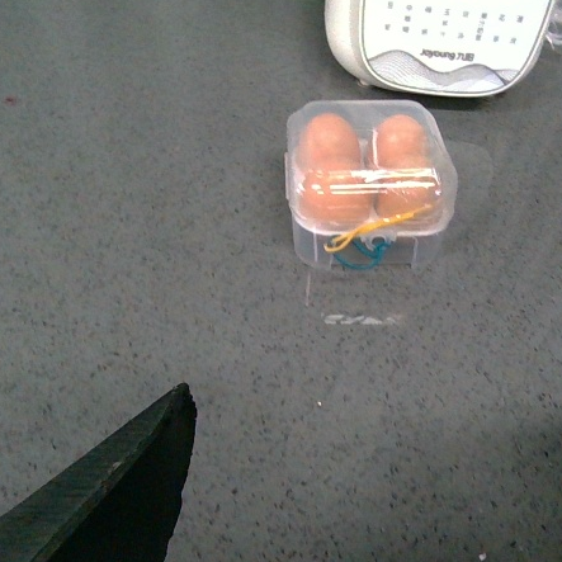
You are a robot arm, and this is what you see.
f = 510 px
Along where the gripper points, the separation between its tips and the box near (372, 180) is 202 millimetres.
